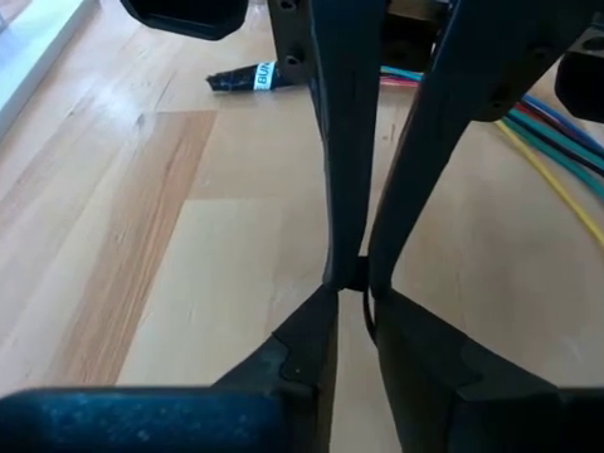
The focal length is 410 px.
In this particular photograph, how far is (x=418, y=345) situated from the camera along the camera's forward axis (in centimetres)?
7.1

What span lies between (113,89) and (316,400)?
27.3cm

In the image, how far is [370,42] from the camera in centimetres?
7.5

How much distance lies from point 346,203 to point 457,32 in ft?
0.132

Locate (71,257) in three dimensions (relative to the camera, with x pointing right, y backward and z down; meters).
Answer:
(-0.096, -0.174, 0.013)

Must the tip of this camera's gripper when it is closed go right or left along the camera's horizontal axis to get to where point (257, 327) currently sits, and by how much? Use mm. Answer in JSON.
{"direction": "left", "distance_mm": 30}

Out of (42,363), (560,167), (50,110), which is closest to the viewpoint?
(42,363)

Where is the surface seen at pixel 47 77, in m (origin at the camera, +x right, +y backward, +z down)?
(-0.179, -0.294, -0.105)

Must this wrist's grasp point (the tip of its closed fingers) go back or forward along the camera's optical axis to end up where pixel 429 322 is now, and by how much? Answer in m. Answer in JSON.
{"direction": "back", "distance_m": 0.029}

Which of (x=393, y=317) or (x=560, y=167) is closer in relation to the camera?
(x=393, y=317)

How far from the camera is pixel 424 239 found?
160mm

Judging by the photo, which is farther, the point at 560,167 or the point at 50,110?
the point at 50,110

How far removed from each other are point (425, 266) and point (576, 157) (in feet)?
0.307

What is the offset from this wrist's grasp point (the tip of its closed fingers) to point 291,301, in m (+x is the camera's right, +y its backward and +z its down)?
(-0.019, -0.038, 0.007)

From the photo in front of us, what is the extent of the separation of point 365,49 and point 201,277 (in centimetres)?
11.1

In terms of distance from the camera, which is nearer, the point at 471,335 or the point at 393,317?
the point at 393,317

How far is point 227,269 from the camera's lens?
0.526 feet

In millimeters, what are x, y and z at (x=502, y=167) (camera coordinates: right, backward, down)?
(92, -182, -27)

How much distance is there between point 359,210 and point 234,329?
0.239 feet

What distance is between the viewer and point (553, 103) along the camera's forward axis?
0.208 meters

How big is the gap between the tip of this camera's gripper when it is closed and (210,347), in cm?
5.9

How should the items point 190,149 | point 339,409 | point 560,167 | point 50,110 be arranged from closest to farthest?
point 339,409, point 560,167, point 190,149, point 50,110

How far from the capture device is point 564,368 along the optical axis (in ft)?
0.398

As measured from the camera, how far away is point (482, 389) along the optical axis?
0.181 feet

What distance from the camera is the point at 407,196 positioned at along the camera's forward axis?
0.090 metres

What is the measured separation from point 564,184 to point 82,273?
8.11 inches

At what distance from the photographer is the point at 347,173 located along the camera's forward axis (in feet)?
0.290
